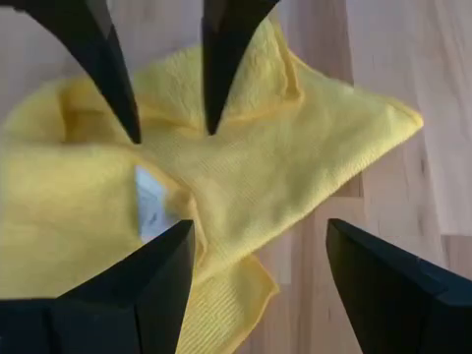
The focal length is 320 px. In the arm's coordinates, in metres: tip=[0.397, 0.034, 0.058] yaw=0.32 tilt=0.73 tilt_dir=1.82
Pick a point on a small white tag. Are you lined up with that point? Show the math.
Small white tag: pixel (149, 208)
Where the gripper would land if it went straight down: (248, 253)
Error right in the picture ≈ -0.049 m
Error up in the picture ≈ 0.021 m
Picture right, in the arm's axes = (cos(yaw), sin(yaw)) = (cos(0.32), sin(0.32)) = (0.949, 0.315)
Picture up, in the arm's axes = (-sin(yaw), cos(yaw)) = (-0.315, 0.949)
Move = error right · picture right + error up · picture up = -0.049 · (0.949, 0.315) + 0.021 · (-0.315, 0.949) = (-0.053, 0.004) m
Goal = tip + move = (0.397, 0.034) + (-0.053, 0.004) = (0.344, 0.038) m
Distance to move = √((-0.053)² + 0.004²) = 0.053 m
Lined up (within 0.02 m)? 0.053 ≥ 0.02, so no
